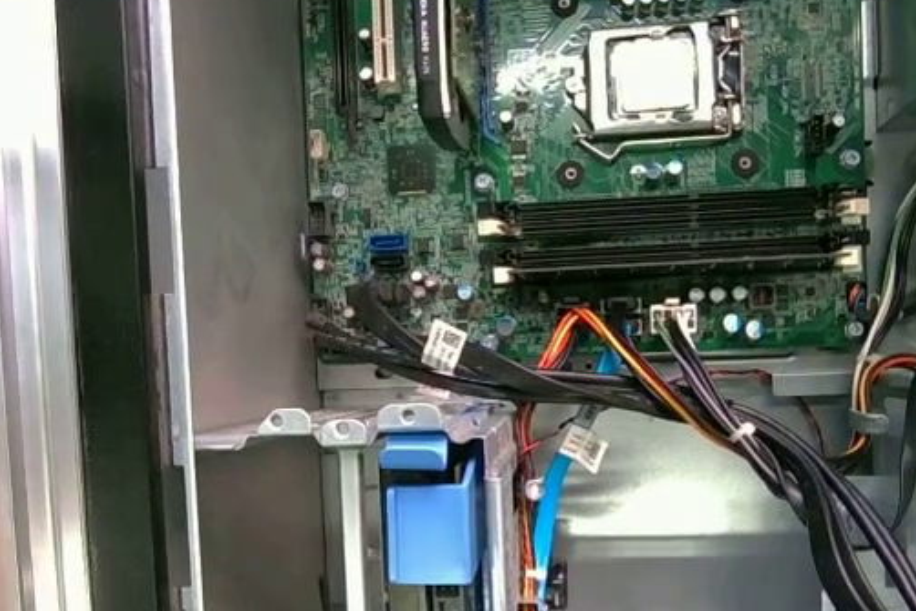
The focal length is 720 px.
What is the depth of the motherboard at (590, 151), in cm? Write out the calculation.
Real size ~ 24.3 cm
Endpoints: (309, 151), (865, 151)
Apparent size = 865 - 309 = 556 px
Depth = focal length * real size / apparent size = 720 * 24.3 / 556 = 31.5 cm
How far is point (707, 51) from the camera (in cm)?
30.6
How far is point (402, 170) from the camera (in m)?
0.326
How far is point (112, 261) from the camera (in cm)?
17.8
